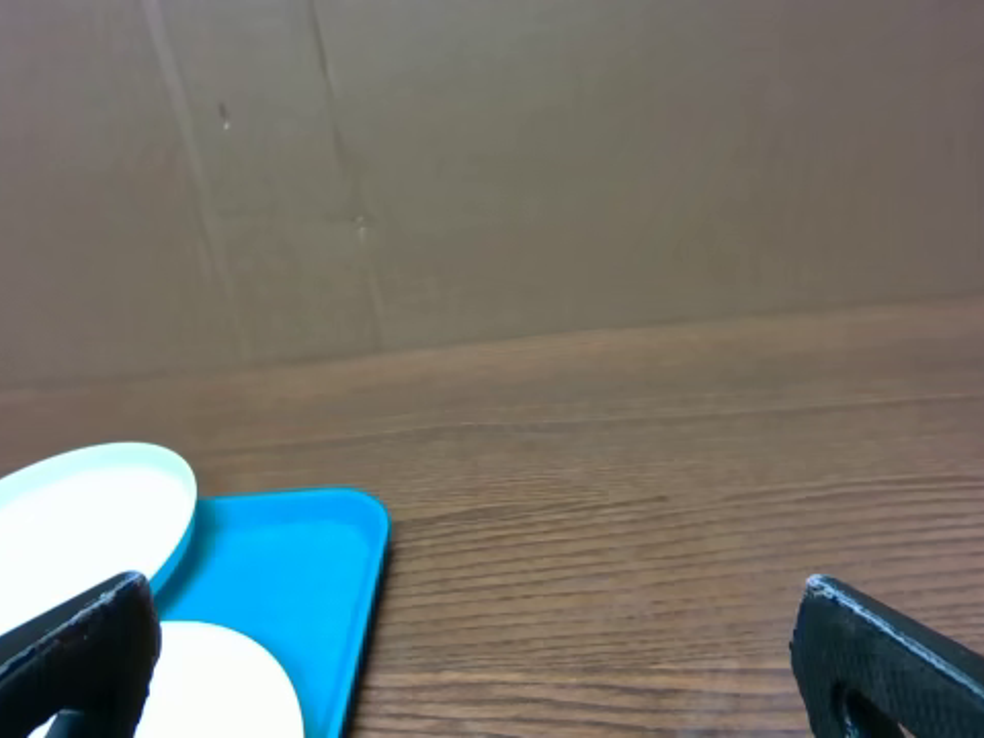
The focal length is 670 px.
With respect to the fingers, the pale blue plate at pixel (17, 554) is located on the left.
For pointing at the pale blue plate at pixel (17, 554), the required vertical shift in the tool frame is down.
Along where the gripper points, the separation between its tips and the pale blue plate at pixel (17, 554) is 25.5 centimetres.
